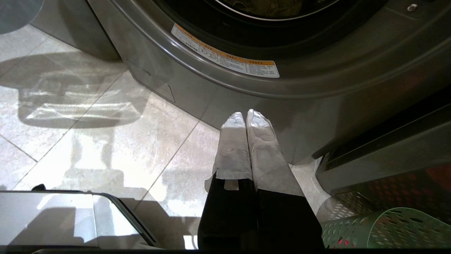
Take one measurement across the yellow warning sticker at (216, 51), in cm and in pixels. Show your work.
True size ~ 24.2 cm
Edge pixels: (172, 34), (279, 76)
Apparent size = sqrt((279 - 172)**2 + (76 - 34)**2) = 115 px
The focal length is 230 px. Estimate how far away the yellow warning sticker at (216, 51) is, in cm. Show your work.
Distance from the camera = focal length * true size / apparent size = 230 * 24.2 / 115 = 48.4 cm
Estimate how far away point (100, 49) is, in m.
0.784
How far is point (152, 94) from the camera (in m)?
0.802
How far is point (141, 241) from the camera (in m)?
0.407
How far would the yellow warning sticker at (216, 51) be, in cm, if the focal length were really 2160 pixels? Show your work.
Distance from the camera = focal length * true size / apparent size = 2160 * 24.2 / 115 = 454.5 cm
